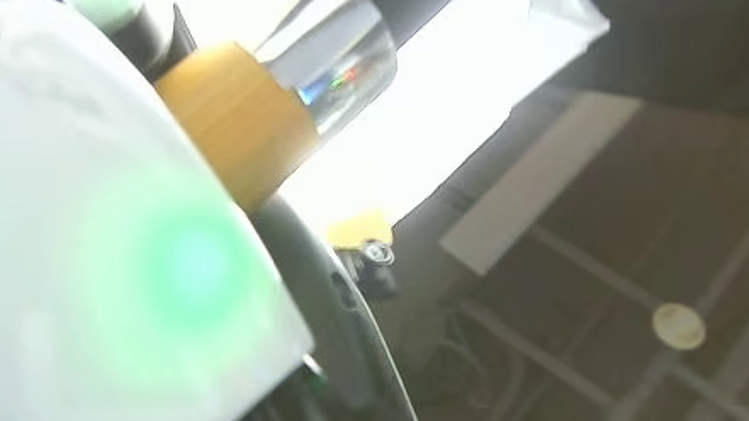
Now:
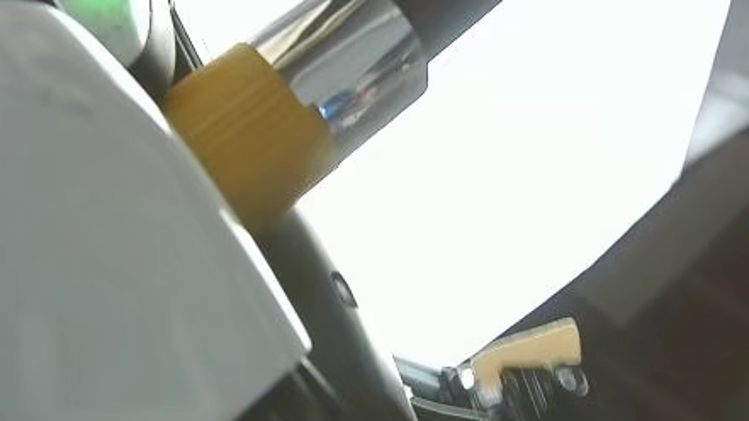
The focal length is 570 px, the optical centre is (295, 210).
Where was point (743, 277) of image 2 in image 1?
[581, 230]
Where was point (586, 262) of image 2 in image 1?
[428, 192]
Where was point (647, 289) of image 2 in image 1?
[503, 243]
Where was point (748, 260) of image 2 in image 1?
[585, 215]
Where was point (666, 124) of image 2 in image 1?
[493, 57]
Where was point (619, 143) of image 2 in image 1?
[449, 71]
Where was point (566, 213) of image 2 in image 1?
[403, 138]
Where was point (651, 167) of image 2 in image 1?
[482, 99]
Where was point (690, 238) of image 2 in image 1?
[538, 196]
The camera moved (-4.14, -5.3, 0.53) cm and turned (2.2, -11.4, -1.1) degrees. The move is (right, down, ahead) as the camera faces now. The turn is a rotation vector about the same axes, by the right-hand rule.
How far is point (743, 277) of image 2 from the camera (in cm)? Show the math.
Same point in image 1: (581, 230)
Lens distortion: too large to triangulate
Depth by eye ≈ 200.1 cm
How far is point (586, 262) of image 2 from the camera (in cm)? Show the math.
Same point in image 1: (428, 192)
Lens distortion: small
Without the rotation = (428, 192) rotated by (-2.2, 11.4, 1.1) degrees = (555, 217)
Shift in y = 217 - 262 = -45 px
Pixels from centre = 217 - 210 = 7 px
Depth = (focal length × move down - pixels from centre × move ahead) / shift = (570 × (-5.3) - 7 × 0.53) / (-45) = (-3021 - 3.71) / (-45) = -3024.71 / (-45) = 67.2 cm
